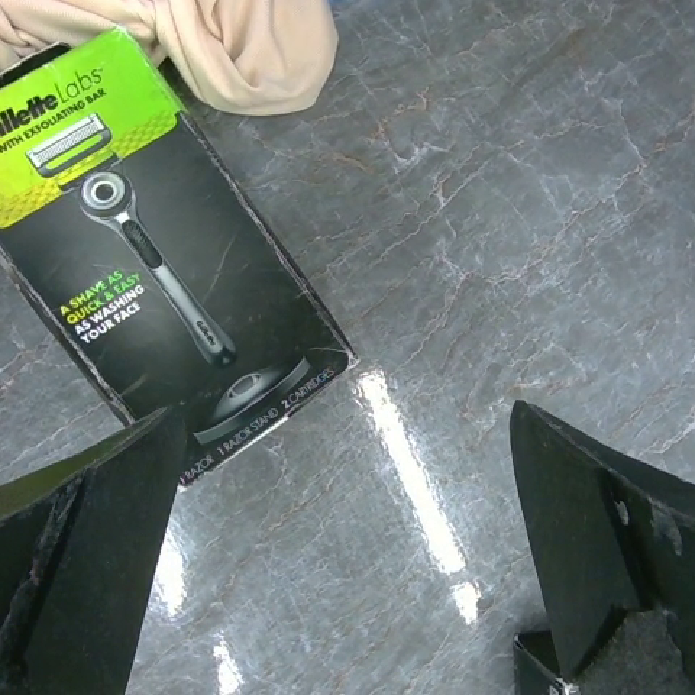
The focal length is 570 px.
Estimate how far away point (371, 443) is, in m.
0.317
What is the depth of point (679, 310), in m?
0.361
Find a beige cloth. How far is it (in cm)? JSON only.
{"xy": [252, 57], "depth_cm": 27.1}
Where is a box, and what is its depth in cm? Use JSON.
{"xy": [81, 170], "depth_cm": 23.9}
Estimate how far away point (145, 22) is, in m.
0.257
